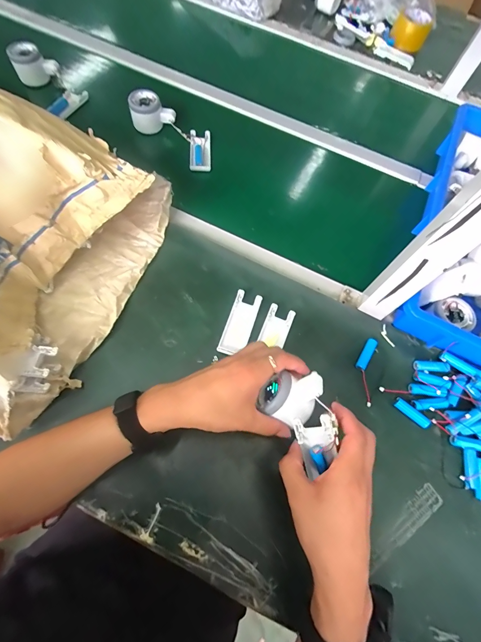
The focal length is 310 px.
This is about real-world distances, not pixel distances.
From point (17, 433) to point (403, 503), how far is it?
1.647 feet

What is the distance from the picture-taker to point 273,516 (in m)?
0.372

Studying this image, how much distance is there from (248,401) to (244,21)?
3.428 feet

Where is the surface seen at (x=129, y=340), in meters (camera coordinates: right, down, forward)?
(-0.164, 0.029, 0.454)

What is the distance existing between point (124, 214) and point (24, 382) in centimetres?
30.2

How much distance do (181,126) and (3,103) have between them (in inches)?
13.24

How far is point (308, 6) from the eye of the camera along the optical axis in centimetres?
93.9

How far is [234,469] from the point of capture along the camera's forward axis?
0.394m

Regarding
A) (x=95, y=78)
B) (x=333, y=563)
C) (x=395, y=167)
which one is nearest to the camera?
(x=333, y=563)

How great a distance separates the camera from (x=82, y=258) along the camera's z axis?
497 mm

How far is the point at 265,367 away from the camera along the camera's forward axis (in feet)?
1.072

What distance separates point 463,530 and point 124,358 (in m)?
0.500

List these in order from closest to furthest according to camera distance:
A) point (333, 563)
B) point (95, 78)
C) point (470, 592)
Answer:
point (333, 563)
point (470, 592)
point (95, 78)

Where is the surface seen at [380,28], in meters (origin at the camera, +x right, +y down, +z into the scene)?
(0.395, -0.826, 0.870)

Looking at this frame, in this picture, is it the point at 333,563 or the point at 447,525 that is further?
the point at 447,525

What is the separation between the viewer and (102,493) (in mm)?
375

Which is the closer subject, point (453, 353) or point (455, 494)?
point (455, 494)

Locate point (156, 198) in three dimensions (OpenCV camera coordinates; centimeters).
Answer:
(-14.0, -20.5, 51.5)

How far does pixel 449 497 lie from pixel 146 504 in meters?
0.391

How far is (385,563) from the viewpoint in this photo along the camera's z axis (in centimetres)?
36.8

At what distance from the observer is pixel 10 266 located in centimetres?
42.2

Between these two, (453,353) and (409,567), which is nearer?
(409,567)

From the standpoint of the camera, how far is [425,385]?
1.477 feet
